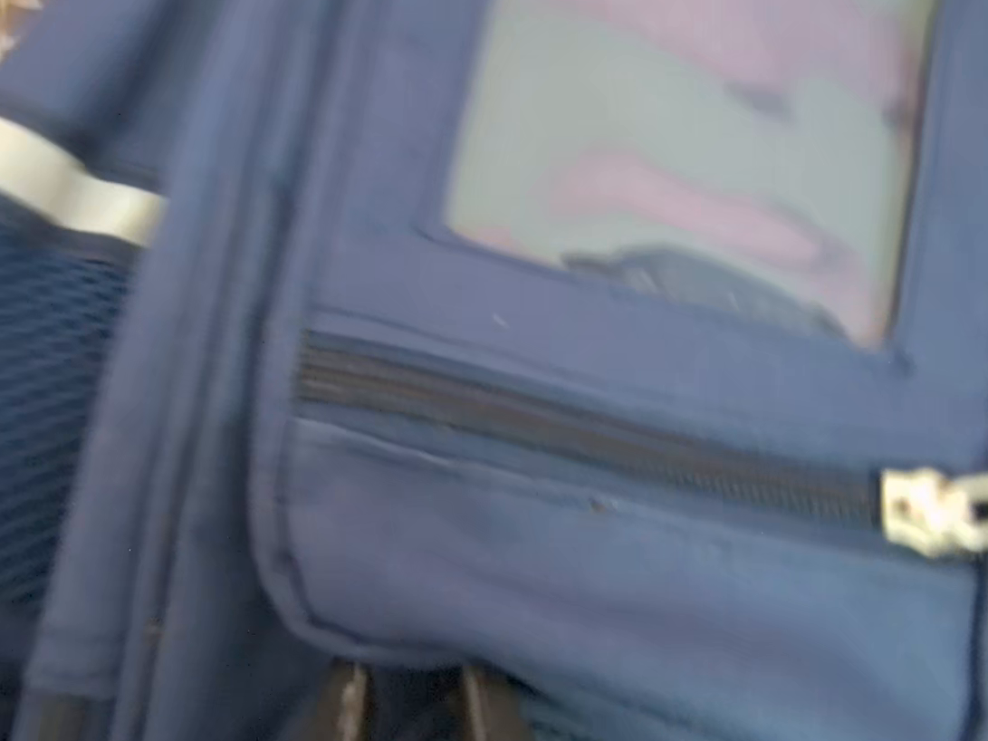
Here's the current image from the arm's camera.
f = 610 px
Tell me how much farther the gripper must advance to line up with the backpack near [574, 402].
Answer: 2.5 cm
How far should the hand move laterally to line up with the backpack near [574, 402]?
A. 2.7 cm to the left
B. 2.7 cm to the right
Answer: B
Does the robot need to move its hand up or down, as its camera sees things, to point at the backpack near [574, 402]?
A. up
B. down
Answer: A
